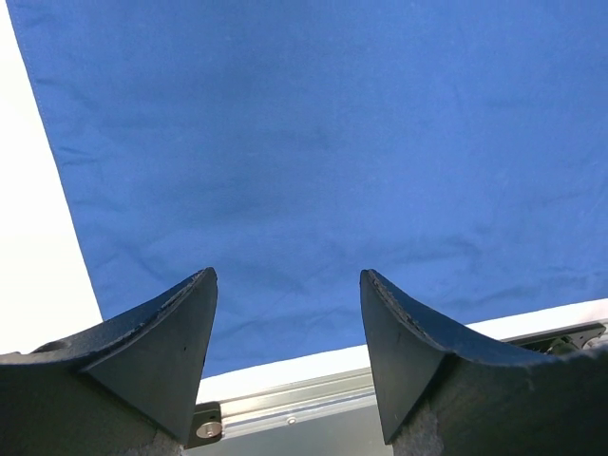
Operator: Distance of the spot at pixel column 400, row 237 from the lens?
Robot: Roughly 34.8 centimetres from the viewpoint.
Operator: How far is the spot at pixel column 214, row 48 from where the picture was taken?
Robot: Somewhere near 22.2 centimetres.
Operator: The spot at pixel column 524, row 246 vs the spot at pixel column 69, row 244: is the first one nearer the camera? (Y/N)
Robot: N
Operator: I'm checking: the spot at pixel column 405, row 419 further than 3 centimetres from the camera? (Y/N)
Robot: Y
Operator: depth of the spot at pixel column 89, row 94
Robot: 21.4 centimetres or so.
Operator: The spot at pixel column 89, row 94 from the spot at pixel column 214, row 48, distance?
Robot: The distance is about 7.7 centimetres.
Operator: Looking at this photo, what's the depth of the spot at pixel column 210, row 231?
Robot: Maybe 28.7 centimetres.
